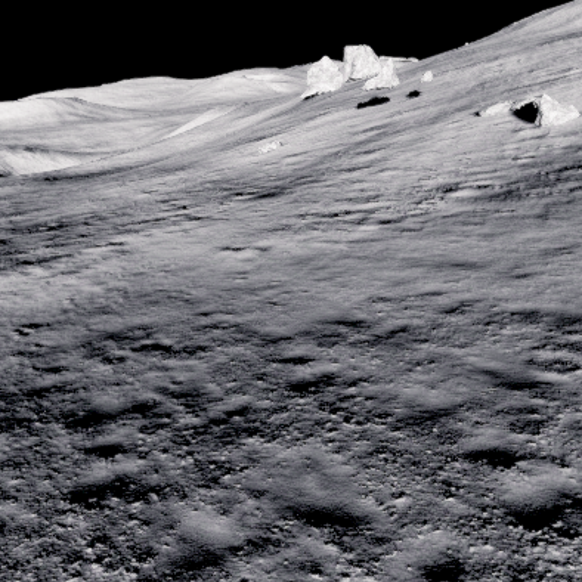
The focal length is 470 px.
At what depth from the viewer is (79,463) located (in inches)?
284

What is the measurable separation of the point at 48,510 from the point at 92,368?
4617 mm

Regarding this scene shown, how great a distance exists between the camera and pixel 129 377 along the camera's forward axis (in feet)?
32.4

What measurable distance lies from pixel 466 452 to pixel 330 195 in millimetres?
19087

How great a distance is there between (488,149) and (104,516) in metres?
24.6

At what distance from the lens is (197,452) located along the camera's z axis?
7249mm

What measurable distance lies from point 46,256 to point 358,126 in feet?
89.6

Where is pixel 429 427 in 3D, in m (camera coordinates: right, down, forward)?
(2.01, 2.05, 7.27)

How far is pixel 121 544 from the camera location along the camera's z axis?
220 inches

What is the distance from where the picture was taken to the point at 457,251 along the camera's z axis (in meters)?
14.5

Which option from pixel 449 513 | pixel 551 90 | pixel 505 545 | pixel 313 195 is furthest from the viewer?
pixel 551 90

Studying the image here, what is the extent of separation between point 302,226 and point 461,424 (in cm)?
1408

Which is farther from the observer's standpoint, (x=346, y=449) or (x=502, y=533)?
(x=346, y=449)

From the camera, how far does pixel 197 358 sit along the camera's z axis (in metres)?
10.4

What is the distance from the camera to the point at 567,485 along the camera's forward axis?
599cm

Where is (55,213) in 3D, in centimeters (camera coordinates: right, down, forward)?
(-1865, -613, 3552)

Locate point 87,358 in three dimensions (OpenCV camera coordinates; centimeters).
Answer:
(-504, 166, 1105)

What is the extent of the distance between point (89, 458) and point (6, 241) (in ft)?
83.8

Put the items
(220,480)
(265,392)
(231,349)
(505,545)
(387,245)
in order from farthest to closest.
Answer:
(387,245) → (231,349) → (265,392) → (220,480) → (505,545)

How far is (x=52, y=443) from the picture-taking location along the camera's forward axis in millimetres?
7761

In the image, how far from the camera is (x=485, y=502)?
584cm

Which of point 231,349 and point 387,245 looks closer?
point 231,349

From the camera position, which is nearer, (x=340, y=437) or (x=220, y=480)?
(x=220, y=480)
